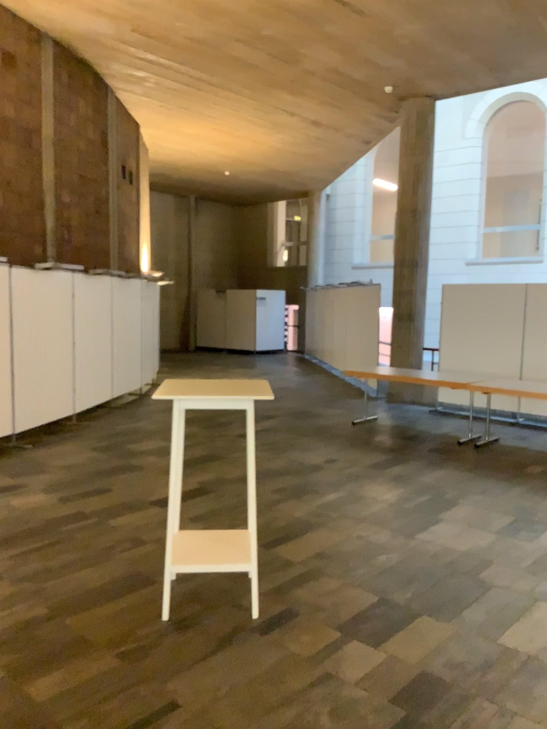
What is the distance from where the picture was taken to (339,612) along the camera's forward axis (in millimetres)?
3221

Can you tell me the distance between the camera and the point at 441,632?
306 centimetres

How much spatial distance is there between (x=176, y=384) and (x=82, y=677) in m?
1.39

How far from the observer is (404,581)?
11.8ft

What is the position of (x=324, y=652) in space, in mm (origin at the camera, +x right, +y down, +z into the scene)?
(246, 1386, 2863)

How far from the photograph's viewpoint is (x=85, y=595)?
3352 mm

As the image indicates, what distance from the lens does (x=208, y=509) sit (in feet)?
14.9

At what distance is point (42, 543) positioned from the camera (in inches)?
157

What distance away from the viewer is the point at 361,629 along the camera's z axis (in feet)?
10.0

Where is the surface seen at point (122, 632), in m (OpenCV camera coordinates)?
(-0.73, 1.35, 2.99)

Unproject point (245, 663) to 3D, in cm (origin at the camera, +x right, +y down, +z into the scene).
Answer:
(-12, 139, 276)

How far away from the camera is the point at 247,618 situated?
314cm

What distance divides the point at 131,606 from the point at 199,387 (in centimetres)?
122

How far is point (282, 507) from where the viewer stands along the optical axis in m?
4.77

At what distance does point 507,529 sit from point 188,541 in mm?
2391
